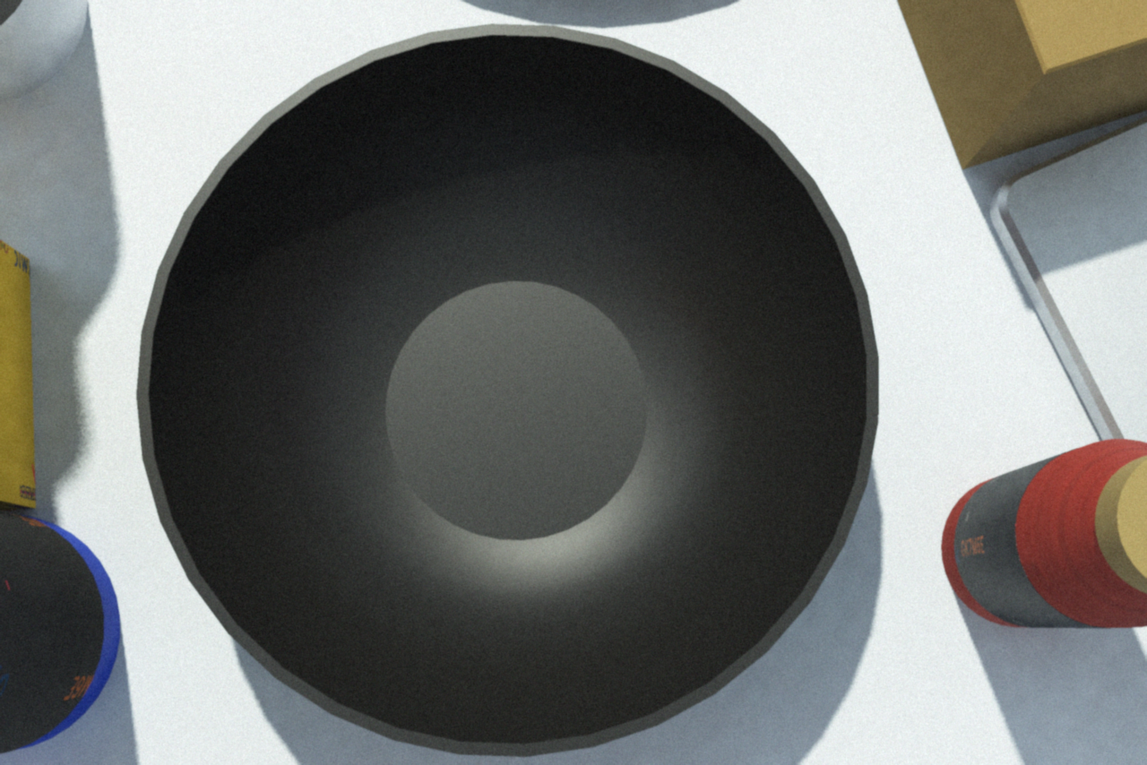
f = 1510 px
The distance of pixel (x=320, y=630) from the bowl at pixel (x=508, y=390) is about 0.09 meters.
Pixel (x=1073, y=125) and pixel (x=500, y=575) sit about 0.21 meters from each other.
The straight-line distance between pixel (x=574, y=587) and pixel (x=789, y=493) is 0.07 meters.
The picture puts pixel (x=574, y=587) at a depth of 0.41 meters.
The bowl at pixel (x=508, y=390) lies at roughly 0.43 meters from the camera.
